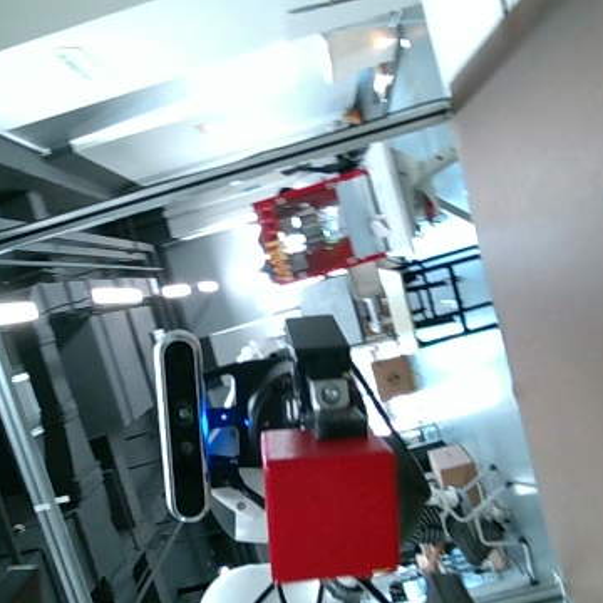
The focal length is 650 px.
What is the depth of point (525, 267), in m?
1.235
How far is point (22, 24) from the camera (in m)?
2.654
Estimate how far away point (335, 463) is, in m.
0.298
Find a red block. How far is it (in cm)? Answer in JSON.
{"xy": [330, 489], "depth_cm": 29.9}
